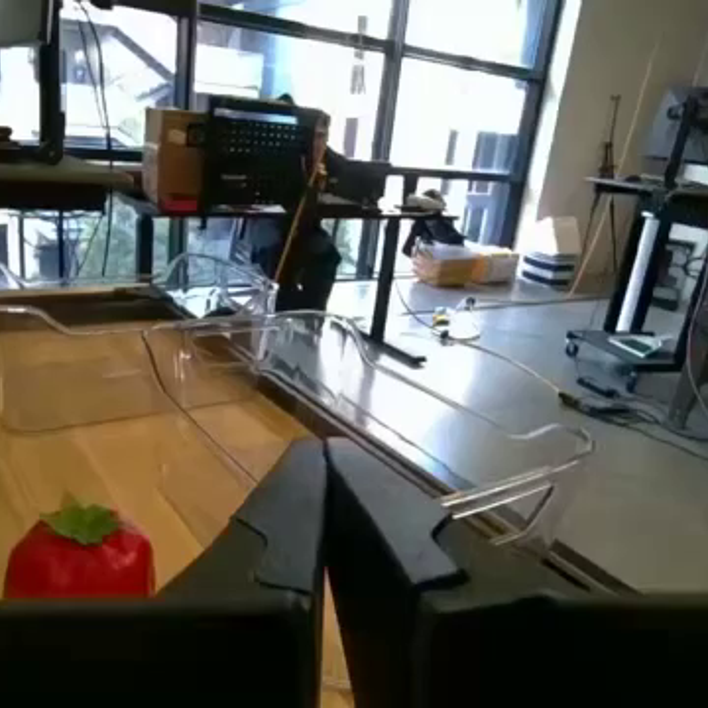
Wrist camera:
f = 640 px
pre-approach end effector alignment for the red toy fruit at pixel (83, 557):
left: 9 centimetres; down: 13 centimetres
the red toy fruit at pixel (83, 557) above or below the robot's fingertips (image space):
below
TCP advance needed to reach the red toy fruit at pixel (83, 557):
14 centimetres
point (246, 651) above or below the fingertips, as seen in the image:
below
